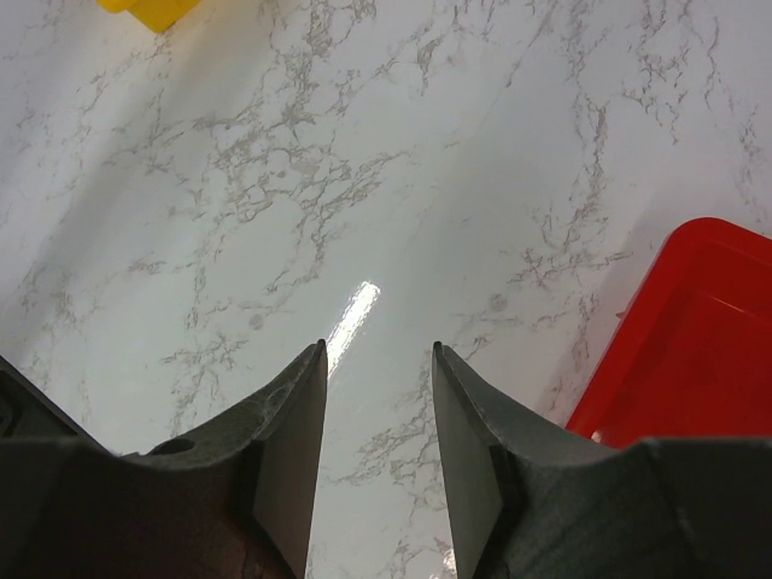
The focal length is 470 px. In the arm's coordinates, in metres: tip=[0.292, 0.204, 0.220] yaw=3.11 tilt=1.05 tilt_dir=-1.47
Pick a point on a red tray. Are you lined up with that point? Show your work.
Red tray: pixel (684, 370)
Where the gripper would land if lowered vertically: (445, 365)
Offset right in the picture ≈ 0.157 m
Offset up in the picture ≈ -0.006 m
Picture right, in the arm's axes = (cos(yaw), sin(yaw)) = (cos(3.11), sin(3.11)) = (-1.000, 0.032)
Picture up, in the arm's axes = (-sin(yaw), cos(yaw)) = (-0.032, -1.000)
Move = offset right * picture right + offset up * picture up = 0.157 * (-1.000, 0.032) + (-0.006) * (-0.032, -1.000) = (-0.157, 0.011) m
Goal = tip + move = (0.292, 0.204) + (-0.157, 0.011) = (0.135, 0.215) m
Length of the move = sqrt((-0.157)^2 + 0.011^2) = 0.157 m
Lined up (within 0.02 m)? 0.157 >= 0.02, so no
